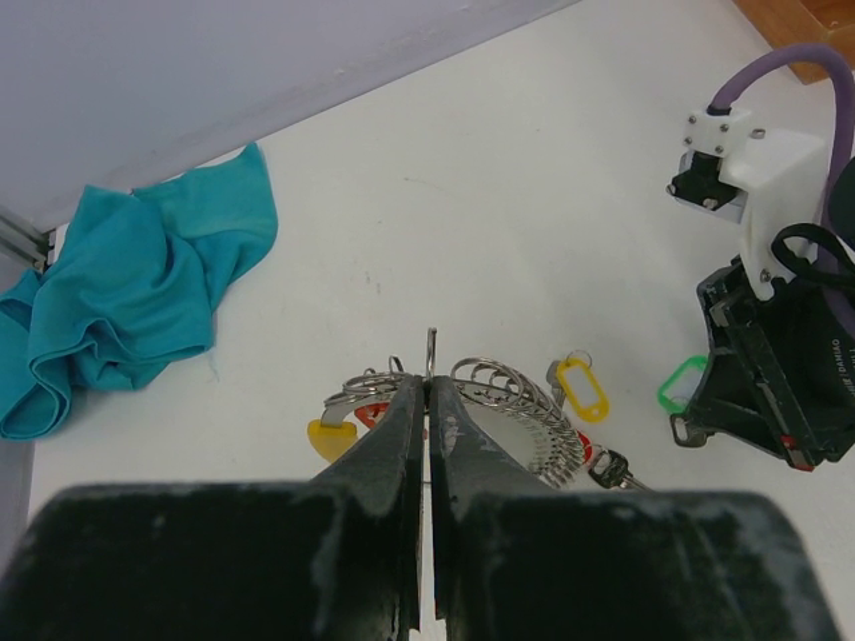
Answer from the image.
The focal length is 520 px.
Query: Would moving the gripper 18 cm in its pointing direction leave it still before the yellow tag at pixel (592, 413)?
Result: nope
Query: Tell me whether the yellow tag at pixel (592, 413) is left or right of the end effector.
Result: right
